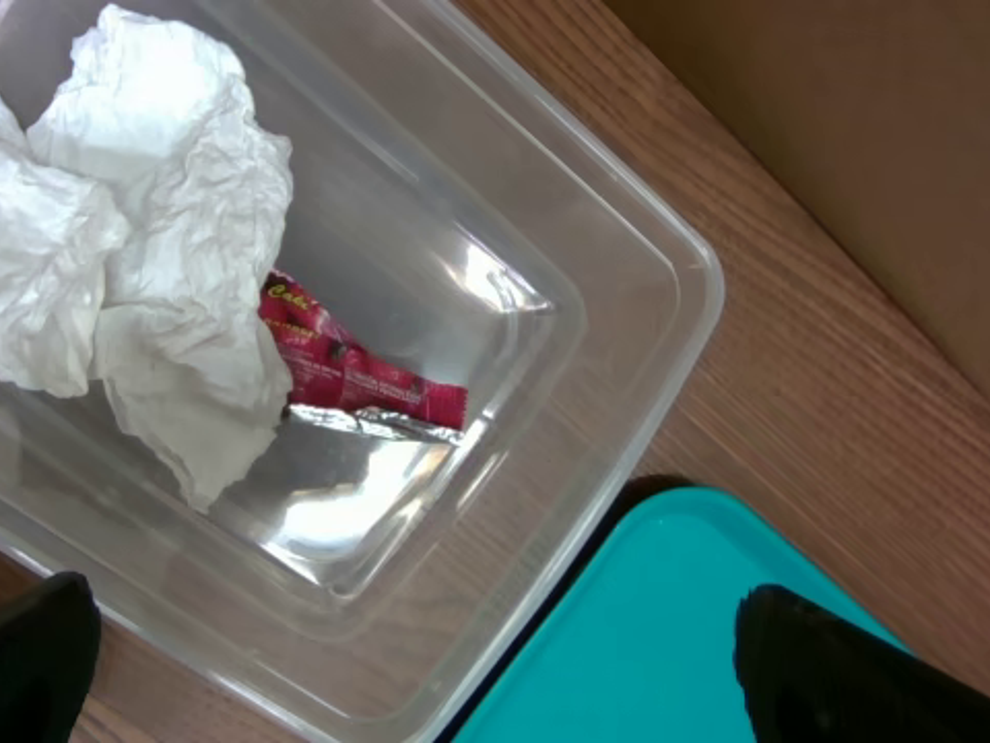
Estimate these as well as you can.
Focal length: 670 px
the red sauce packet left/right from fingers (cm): left: 3
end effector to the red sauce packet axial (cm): 16
